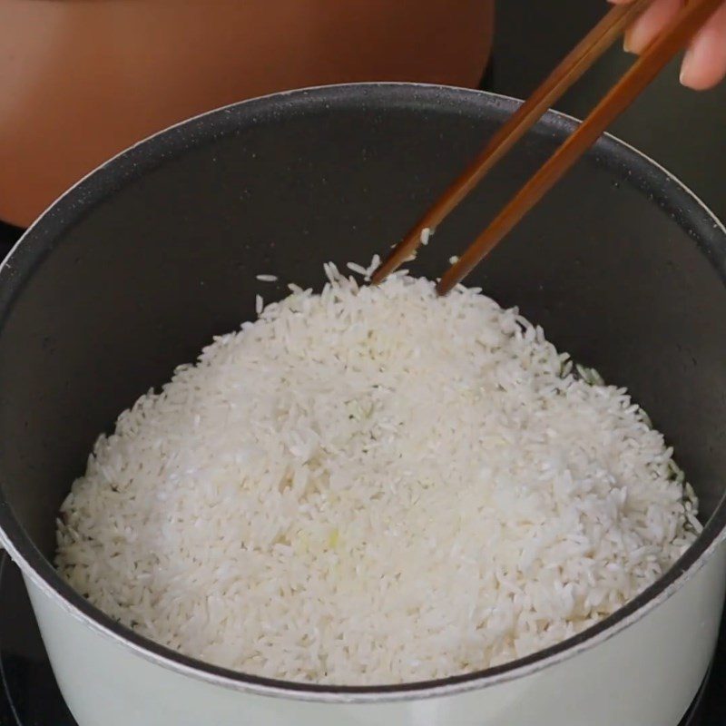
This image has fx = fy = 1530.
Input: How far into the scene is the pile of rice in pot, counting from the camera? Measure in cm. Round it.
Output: The pile of rice in pot is at a depth of 43 cm.
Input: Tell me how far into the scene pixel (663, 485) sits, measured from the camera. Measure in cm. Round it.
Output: The estimated depth of pixel (663, 485) from the camera is 44 cm.
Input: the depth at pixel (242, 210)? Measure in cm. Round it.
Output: Pixel (242, 210) sits 46 cm from the camera.
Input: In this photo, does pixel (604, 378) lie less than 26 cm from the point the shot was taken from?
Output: nope
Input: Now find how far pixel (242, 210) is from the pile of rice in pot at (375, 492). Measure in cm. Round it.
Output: A string stretched from the pile of rice in pot at (375, 492) to pixel (242, 210) would measure 9 cm.
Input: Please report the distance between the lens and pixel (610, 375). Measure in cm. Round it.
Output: Relative to the camera, pixel (610, 375) sits at a depth of 47 cm.
